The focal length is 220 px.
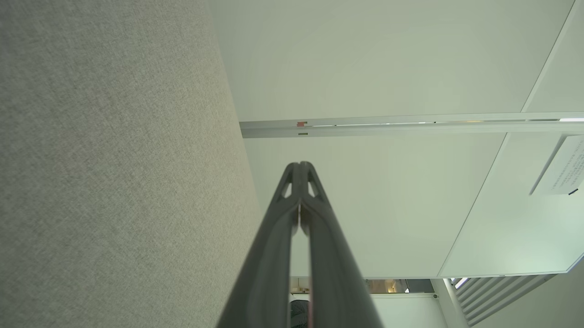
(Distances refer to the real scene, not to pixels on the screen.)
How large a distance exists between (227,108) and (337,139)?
0.491 m

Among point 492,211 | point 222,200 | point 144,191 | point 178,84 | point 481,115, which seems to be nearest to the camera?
point 144,191

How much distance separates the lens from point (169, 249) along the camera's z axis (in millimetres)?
229

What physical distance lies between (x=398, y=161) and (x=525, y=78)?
1.420ft

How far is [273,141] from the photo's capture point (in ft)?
2.738

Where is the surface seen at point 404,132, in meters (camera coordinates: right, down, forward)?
(0.379, -0.081, 0.742)

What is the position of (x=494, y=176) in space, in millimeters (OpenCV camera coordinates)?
(761, 75, 807)

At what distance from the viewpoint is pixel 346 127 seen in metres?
0.764

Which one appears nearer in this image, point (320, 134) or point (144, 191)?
point (144, 191)

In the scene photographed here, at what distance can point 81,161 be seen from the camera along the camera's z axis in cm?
14.3

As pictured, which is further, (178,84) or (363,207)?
(363,207)

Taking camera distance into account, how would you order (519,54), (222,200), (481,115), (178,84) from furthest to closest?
(481,115)
(519,54)
(222,200)
(178,84)

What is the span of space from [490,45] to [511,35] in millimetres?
53

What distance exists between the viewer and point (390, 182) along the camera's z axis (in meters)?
0.863

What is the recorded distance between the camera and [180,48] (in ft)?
0.818

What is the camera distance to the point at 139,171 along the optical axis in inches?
7.47

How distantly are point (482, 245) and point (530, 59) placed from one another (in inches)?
32.75

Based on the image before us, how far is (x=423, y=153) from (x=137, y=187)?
843 mm

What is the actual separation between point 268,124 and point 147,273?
0.637m

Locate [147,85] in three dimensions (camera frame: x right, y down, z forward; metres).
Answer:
(-0.130, -0.065, 0.198)

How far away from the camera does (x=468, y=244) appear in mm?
1010

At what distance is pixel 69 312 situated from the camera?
0.444 ft
